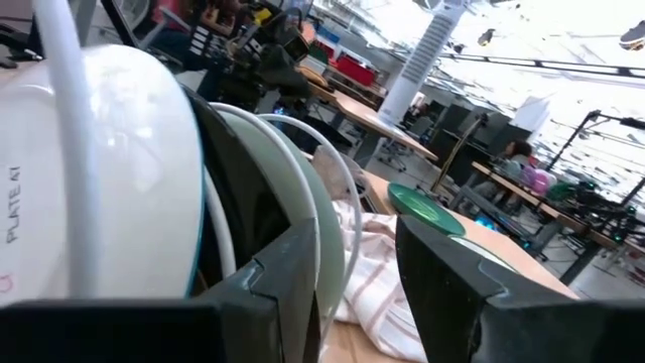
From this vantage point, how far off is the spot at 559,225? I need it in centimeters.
Somewhere near 320.2 cm.
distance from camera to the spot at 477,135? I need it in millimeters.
Roughly 4283 mm from the viewpoint.
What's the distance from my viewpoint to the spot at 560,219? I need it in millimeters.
It's roughly 3144 mm from the lens.
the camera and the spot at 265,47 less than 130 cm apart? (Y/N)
Y.
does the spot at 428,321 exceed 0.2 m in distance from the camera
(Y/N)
N.
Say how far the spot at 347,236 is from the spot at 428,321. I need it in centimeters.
About 40.4 cm apart.
